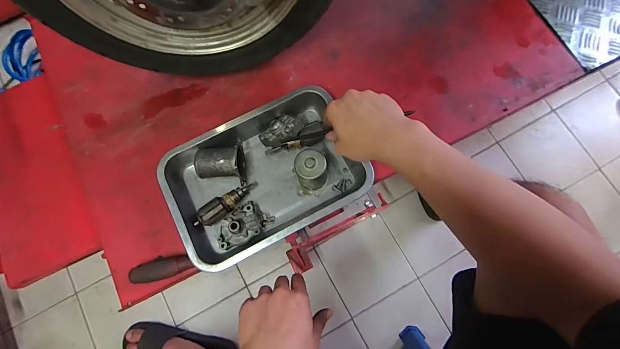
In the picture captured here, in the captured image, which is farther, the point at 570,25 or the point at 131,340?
the point at 131,340

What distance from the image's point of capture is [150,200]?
53.6cm

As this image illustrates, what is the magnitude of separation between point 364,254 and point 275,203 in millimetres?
402

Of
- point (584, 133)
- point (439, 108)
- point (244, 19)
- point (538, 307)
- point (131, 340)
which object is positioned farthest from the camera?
point (584, 133)

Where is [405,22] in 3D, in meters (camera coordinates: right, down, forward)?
(0.186, -0.298, 0.612)

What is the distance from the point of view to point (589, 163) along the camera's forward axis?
850 millimetres

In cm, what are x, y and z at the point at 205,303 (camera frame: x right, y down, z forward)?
(-27.3, 33.9, 82.1)

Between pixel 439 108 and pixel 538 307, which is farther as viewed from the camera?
pixel 439 108

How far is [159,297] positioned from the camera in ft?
2.660

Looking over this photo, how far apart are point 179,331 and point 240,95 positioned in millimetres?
600

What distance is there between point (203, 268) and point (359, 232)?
0.476 metres

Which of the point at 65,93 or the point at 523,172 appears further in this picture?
the point at 523,172

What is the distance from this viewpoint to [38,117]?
58.8 cm

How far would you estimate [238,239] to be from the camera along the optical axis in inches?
19.63

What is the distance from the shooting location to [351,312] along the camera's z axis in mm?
800

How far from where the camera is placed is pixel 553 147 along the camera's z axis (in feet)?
2.839

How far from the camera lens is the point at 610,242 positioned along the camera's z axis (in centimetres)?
83.7

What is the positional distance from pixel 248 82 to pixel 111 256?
14.85 inches

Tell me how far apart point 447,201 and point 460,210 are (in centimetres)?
1.4

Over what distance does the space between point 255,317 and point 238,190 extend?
0.710 ft

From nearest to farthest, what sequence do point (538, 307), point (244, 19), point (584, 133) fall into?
point (538, 307) → point (244, 19) → point (584, 133)

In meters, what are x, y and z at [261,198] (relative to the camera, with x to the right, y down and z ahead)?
(-0.083, 0.042, 0.533)

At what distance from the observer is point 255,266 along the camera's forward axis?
2.715 feet
